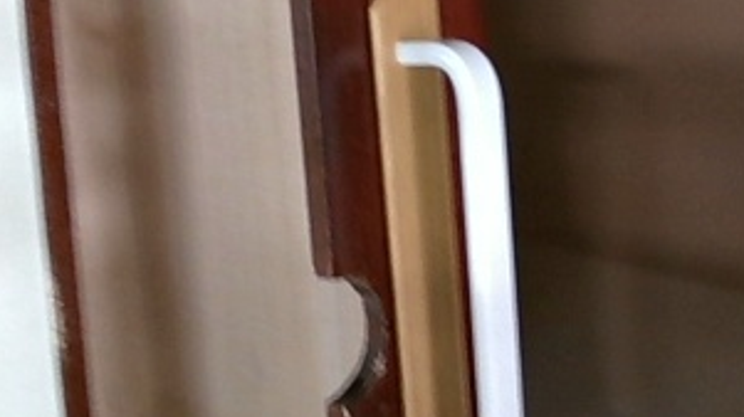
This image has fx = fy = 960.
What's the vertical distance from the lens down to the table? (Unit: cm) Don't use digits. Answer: thirty-six centimetres
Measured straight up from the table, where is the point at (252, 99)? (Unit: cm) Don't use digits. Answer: fourteen centimetres
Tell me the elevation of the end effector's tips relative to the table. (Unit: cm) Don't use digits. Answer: twenty-five centimetres
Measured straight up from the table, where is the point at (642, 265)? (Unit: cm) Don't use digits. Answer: zero centimetres
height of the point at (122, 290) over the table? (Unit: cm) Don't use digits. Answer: seventeen centimetres
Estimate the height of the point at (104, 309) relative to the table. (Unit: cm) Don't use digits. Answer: eighteen centimetres
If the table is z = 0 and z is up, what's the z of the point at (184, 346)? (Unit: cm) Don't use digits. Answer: fifteen centimetres
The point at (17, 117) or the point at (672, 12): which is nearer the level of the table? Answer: the point at (672, 12)
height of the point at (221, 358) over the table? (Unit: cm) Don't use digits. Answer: fourteen centimetres
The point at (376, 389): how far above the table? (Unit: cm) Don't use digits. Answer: nineteen centimetres
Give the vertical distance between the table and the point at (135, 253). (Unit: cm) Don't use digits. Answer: sixteen centimetres
